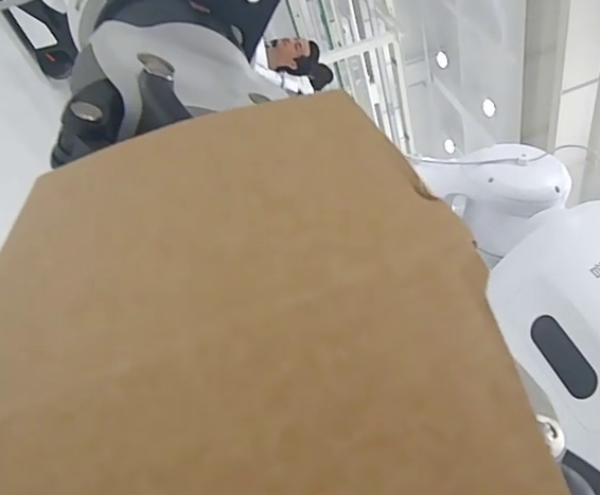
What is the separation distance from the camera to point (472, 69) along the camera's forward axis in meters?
5.897

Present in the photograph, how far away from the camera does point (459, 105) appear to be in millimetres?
6222

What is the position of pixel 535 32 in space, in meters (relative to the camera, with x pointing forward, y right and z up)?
(5.010, 2.422, 2.277)

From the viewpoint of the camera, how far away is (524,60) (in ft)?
17.419

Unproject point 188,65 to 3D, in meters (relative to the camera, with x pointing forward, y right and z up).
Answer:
(0.193, -0.039, 0.064)

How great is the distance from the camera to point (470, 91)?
19.860ft

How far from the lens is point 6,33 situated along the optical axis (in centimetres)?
254.2

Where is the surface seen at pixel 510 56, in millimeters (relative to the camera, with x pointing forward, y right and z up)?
(5304, 2266, 2113)

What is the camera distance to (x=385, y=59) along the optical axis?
6015 millimetres

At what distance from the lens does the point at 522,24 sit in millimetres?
5078

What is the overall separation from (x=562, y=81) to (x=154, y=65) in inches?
222.44

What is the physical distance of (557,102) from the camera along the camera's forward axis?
4.998 meters

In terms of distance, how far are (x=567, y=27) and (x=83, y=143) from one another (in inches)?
214.27

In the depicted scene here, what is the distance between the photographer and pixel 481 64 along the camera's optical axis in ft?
18.826
